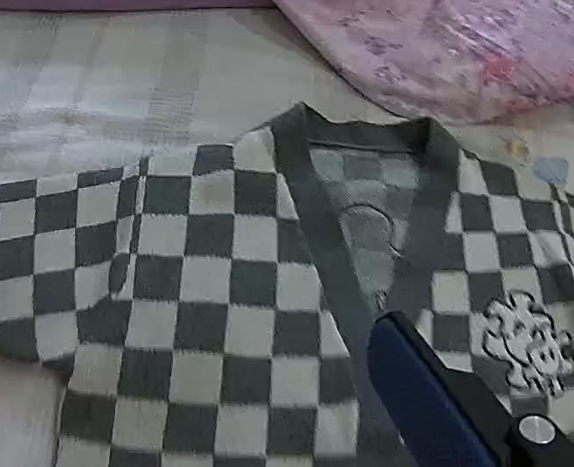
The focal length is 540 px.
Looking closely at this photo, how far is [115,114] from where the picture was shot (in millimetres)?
609

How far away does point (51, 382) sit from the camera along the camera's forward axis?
456 millimetres

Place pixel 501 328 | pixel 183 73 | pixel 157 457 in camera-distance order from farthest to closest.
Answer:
pixel 183 73 > pixel 501 328 > pixel 157 457

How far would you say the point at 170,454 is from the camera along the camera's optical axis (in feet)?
1.429

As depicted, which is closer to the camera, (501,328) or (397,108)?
(501,328)

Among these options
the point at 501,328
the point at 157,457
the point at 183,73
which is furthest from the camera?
the point at 183,73

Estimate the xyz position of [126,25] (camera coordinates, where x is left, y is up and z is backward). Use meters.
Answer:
(0.215, 0.287, -0.680)

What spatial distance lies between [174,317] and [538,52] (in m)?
0.547

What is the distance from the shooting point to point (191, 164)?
1.860 feet

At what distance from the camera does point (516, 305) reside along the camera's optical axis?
544mm

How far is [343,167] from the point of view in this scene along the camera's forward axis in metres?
0.607

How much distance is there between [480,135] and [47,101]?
55.0 centimetres

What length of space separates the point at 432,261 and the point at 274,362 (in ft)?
0.661

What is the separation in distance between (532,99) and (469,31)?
12.1cm

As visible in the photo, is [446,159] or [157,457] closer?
[157,457]

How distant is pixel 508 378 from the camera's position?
0.503 m

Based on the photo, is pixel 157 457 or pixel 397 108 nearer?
pixel 157 457

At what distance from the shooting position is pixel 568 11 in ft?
2.032

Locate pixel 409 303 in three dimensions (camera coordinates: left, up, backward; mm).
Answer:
(-125, -71, -534)

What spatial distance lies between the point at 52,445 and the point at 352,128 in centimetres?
47.3

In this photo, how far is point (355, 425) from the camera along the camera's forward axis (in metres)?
0.465

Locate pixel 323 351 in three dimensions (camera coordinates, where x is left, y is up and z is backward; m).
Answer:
(-0.037, -0.109, -0.494)

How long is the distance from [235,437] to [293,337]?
4.19 inches
